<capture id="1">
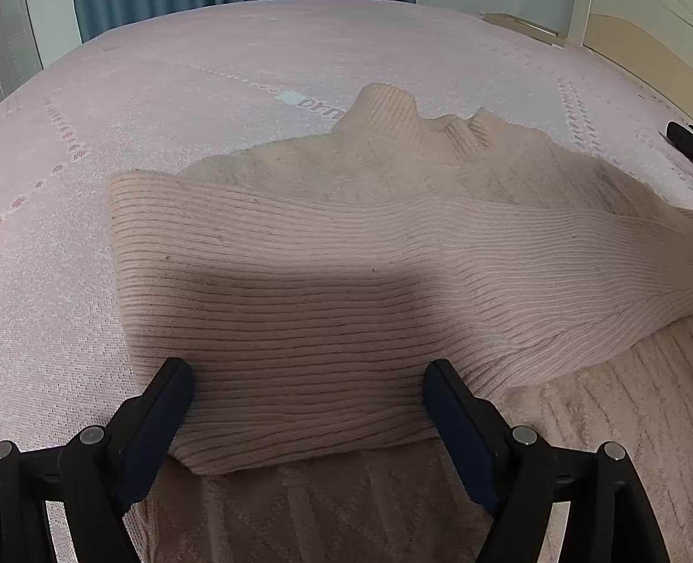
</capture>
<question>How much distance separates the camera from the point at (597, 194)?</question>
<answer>Roughly 20.6 cm from the viewpoint.</answer>
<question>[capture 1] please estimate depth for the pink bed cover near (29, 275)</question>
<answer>Approximately 13.8 cm.</answer>
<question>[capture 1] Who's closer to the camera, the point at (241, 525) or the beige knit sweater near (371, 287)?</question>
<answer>The point at (241, 525) is the nearer one.</answer>
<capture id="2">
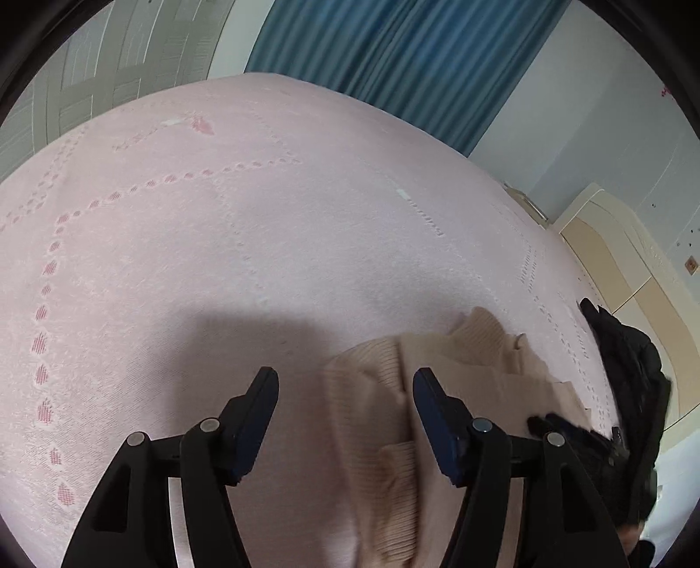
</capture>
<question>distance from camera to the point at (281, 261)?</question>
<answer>About 22.5 cm.</answer>
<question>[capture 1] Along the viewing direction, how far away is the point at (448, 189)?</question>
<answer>18.5 cm.</answer>
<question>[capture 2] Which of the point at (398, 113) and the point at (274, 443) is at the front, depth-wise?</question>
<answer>I'd say the point at (274, 443).</answer>
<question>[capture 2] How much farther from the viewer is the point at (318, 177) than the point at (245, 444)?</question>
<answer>The point at (318, 177) sits 28.4 cm further back.</answer>
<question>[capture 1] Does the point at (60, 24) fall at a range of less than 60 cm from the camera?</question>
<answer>no</answer>
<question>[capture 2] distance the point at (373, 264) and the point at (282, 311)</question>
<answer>Just about 12.1 cm.</answer>
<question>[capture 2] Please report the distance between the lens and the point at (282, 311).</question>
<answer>I'd estimate 19.5 cm.</answer>
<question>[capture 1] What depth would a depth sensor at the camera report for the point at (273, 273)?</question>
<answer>Its depth is about 13.6 cm.</answer>
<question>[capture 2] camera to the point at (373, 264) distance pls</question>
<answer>It's about 27.7 cm away.</answer>
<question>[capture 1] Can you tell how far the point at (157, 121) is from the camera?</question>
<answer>The point at (157, 121) sits about 25.1 cm away.</answer>
